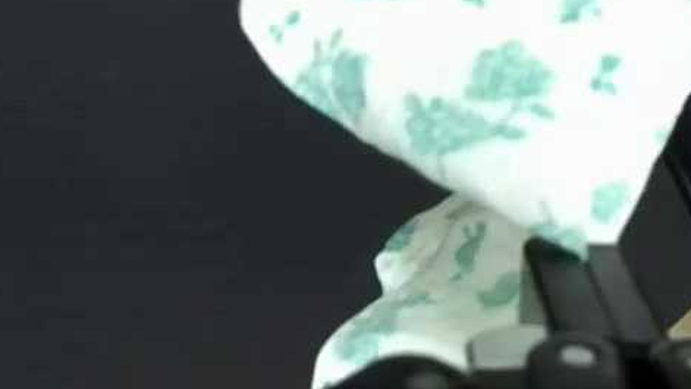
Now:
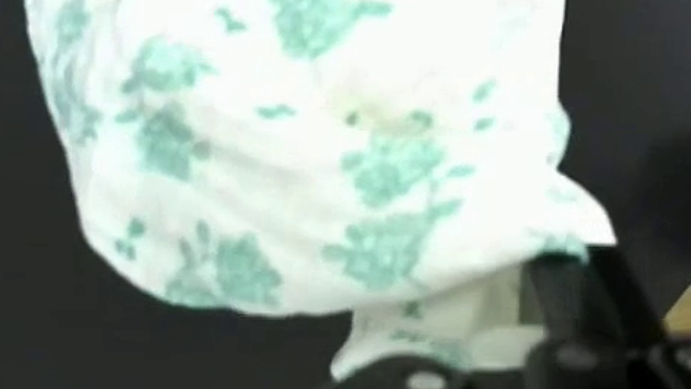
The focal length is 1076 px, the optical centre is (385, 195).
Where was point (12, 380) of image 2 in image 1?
[175, 215]
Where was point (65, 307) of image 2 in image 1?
[231, 155]
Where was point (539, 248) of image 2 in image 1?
moved
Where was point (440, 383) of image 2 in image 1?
on the gripper
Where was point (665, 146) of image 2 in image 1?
out of view
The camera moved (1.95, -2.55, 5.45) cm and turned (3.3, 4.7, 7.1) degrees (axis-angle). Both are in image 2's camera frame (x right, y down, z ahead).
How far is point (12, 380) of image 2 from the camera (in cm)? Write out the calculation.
In image 1: (175, 215)
Lens distortion: small
Without the rotation = (175, 215) rotated by (-3.3, -4.7, -7.1) degrees = (89, 310)
Shift in x = 89 − 12 = 77 px
Pixels from centre = 89 − 385 = -296 px
Depth = (focal length × move right − pixels from centre × move ahead) / shift = (1076 × 1.95 − (-296) × 5.45) / 77 = (2098.2 − (-1613.2)) / 77 = 3711.4 / 77 = 48.2 cm
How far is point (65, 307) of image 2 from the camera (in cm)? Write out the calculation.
In image 1: (231, 155)
Lens distortion: small
Without the rotation = (231, 155) rotated by (-3.3, -4.7, -7.1) degrees = (140, 242)
Shift in x = 140 − 65 = 75 px
Pixels from centre = 140 − 385 = -245 px
Depth = (focal length × move right − pixels from centre × move ahead) / shift = (1076 × 1.95 − (-245) × 5.45) / 75 = (2098.2 − (-1335.25)) / 75 = 3433.45 / 75 = 45.8 cm
